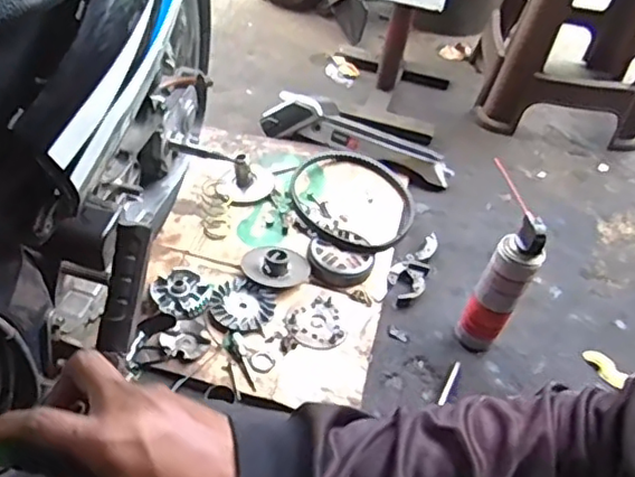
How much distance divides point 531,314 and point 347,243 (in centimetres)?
33.9

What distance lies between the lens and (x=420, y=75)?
1.604 meters

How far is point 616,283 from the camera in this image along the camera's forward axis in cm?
121.8

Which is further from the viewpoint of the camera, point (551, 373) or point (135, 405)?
point (551, 373)

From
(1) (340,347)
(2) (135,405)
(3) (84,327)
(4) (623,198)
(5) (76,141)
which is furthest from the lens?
(4) (623,198)

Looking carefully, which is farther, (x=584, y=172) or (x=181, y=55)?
(x=584, y=172)

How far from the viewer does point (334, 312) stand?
3.436ft

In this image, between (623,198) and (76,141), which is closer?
(76,141)

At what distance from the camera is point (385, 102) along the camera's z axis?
4.828 ft

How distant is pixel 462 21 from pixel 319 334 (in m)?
1.045

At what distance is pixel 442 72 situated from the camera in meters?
1.655

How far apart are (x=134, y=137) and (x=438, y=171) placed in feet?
2.354

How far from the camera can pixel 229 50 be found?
1.660 m

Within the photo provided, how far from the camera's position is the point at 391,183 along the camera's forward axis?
1.295m

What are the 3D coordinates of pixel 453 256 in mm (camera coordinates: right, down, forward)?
(242, 39, 1183)

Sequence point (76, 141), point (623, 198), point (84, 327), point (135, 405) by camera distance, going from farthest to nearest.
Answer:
point (623, 198)
point (84, 327)
point (76, 141)
point (135, 405)

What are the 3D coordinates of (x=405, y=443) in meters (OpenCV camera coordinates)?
(0.048, 0.115, 0.348)

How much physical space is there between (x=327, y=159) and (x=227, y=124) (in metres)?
0.241

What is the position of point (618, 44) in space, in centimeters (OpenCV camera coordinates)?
(70.8, -45.2, 166.2)

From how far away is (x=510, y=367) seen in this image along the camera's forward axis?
41.23 inches

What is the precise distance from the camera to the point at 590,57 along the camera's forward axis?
173.4cm

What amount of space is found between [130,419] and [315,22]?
1.616 meters

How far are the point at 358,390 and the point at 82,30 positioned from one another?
2.263 ft
